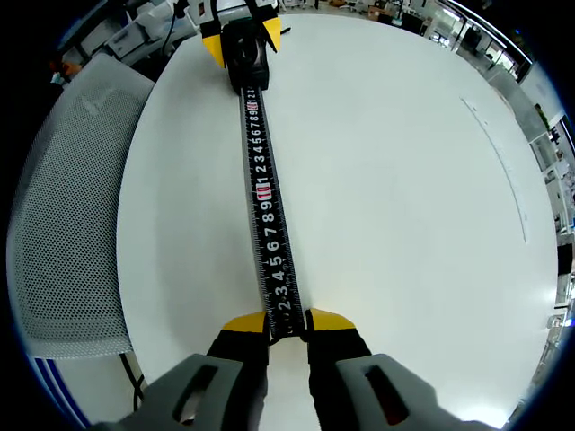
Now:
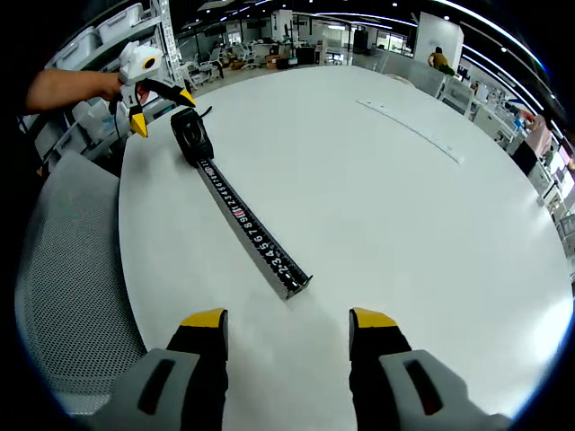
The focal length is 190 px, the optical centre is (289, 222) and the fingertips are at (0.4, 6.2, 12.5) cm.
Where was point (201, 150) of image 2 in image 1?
[253, 75]
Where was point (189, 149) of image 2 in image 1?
[235, 69]
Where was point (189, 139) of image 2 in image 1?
[237, 57]
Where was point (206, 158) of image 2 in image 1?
[255, 87]
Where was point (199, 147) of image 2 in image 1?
[251, 71]
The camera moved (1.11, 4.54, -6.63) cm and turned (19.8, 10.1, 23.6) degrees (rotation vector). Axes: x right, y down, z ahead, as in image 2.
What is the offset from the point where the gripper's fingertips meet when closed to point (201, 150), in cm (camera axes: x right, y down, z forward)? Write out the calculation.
In image 1: (253, 75)
Lens distortion: too large to triangulate
Estimated depth: about 25.3 cm
Right of the camera: about -13.4 cm
Down from the camera: about -11.0 cm
From the fingertips = (right, down, depth) - fingertips = (-13.4, -11.0, 25.3) - (0.4, 6.2, 12.5) = (-13.8, -17.2, 12.8) cm
Would closing now pinch that exact spot? no
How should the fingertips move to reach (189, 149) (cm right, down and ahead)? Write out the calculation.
In image 1: (235, 69)
Lens distortion: too large to triangulate
Estimated depth: about 24.9 cm
Right of the camera: about -15.5 cm
Down from the camera: about -11.3 cm
From the fingertips = (right, down, depth) - fingertips = (-15.5, -11.3, 24.9) - (0.4, 6.2, 12.5) = (-15.9, -17.5, 12.4) cm
Would closing now pinch that exact spot? no
